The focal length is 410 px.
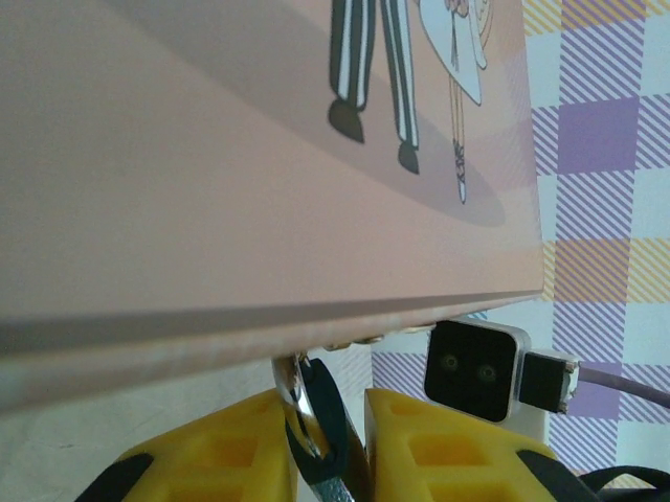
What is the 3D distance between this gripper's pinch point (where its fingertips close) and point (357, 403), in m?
0.449

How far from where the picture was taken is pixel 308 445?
6.8 cm

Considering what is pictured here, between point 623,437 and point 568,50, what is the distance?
52.8 centimetres

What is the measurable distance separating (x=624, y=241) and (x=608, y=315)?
0.339 feet

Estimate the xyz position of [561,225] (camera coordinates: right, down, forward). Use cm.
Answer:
(31.3, -3.6, 54.9)

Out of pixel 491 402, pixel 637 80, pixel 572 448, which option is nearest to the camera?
pixel 491 402

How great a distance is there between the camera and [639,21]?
1.584ft

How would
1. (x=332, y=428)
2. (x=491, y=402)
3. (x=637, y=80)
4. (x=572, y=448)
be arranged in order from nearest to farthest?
1. (x=332, y=428)
2. (x=491, y=402)
3. (x=637, y=80)
4. (x=572, y=448)

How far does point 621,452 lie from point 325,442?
2.296 feet

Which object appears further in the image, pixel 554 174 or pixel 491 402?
pixel 554 174

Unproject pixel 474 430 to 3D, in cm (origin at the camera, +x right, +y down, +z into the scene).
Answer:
(2.5, 3.0, 6.9)

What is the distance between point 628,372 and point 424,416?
64.4 centimetres

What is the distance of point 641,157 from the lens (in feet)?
1.668

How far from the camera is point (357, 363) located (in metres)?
0.517

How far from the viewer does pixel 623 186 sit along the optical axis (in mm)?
520

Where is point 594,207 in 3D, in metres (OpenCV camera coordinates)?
(0.348, -0.059, 0.534)

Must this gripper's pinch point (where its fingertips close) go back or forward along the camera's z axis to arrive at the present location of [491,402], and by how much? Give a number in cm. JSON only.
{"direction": "forward", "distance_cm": 9.0}

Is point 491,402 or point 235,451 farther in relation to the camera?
point 491,402

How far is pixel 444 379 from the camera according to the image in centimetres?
19.7

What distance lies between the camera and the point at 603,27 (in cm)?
49.4

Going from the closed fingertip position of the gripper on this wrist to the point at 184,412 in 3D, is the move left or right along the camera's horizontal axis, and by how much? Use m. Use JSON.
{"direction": "left", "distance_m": 0.068}

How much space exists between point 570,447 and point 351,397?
0.361 meters

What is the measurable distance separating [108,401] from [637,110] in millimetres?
622

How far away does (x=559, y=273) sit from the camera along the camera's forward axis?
1.845 feet

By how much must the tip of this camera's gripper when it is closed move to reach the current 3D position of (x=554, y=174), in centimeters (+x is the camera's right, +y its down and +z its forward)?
(29.7, -13.9, 44.7)

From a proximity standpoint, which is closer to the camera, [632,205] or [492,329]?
[492,329]

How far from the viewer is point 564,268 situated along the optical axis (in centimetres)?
55.9
